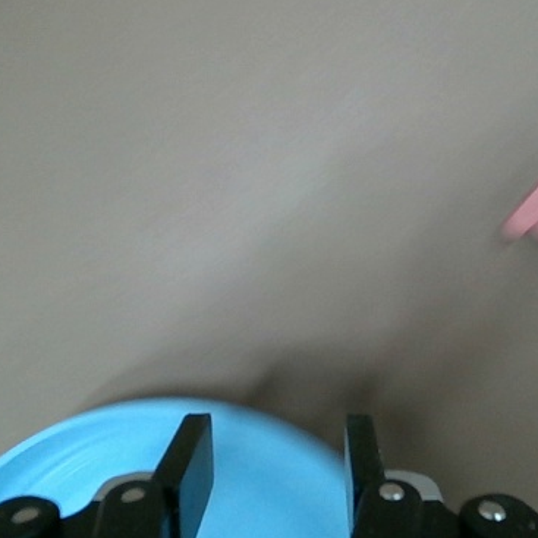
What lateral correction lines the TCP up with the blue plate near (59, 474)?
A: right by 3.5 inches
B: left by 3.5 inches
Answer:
B
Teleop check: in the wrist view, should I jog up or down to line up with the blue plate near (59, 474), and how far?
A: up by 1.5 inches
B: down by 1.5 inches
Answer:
B
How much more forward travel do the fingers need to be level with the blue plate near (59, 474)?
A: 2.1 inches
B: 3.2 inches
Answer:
A
